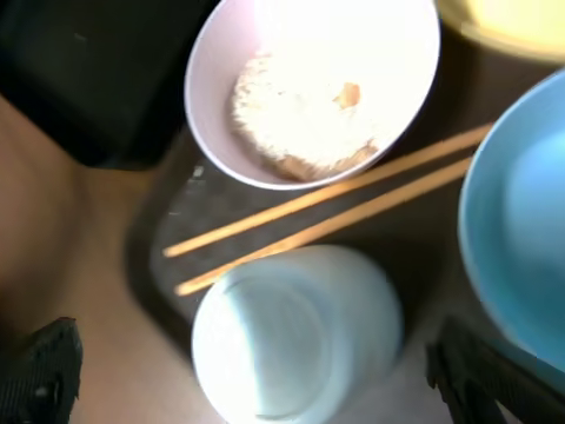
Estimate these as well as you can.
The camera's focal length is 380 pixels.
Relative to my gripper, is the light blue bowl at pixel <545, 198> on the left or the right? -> Right
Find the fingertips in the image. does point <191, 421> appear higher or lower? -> Lower
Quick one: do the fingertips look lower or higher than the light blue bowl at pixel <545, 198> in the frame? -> Lower
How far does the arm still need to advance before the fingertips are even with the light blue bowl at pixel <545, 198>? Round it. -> 8 cm
